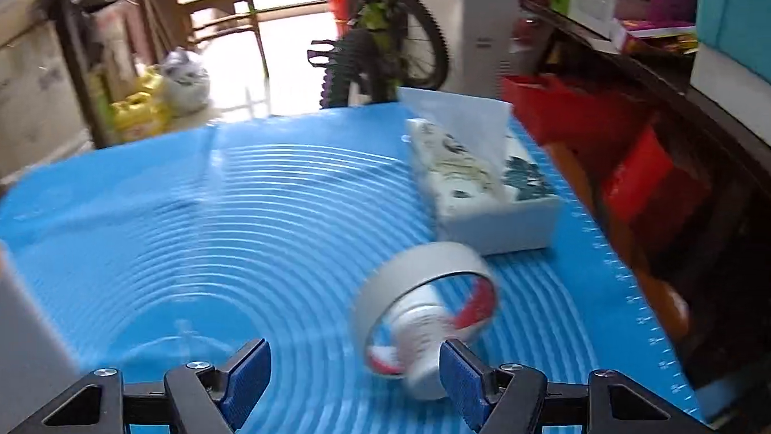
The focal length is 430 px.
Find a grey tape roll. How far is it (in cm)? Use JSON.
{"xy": [414, 267], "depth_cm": 19.4}
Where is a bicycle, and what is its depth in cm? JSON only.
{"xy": [392, 45], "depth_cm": 79.6}
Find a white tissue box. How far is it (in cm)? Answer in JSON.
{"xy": [481, 211], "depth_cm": 27.6}
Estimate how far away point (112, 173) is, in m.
0.442
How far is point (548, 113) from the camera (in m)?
0.861
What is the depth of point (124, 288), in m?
0.311
